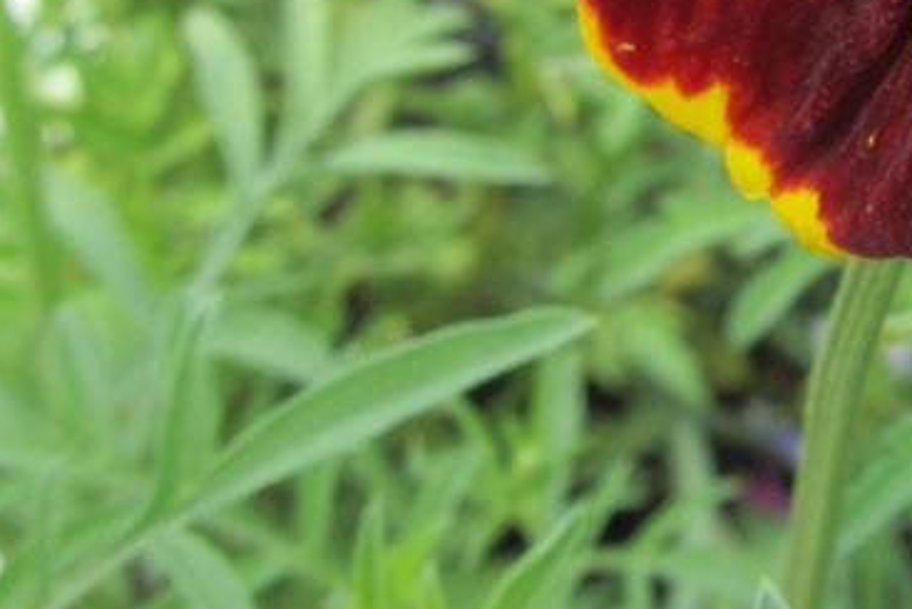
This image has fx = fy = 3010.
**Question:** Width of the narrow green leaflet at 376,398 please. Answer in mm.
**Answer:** Around 3 mm.

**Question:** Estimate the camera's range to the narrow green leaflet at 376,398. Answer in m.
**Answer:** Around 0.141 m.

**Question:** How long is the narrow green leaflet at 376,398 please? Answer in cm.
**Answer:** Around 2.0 cm.

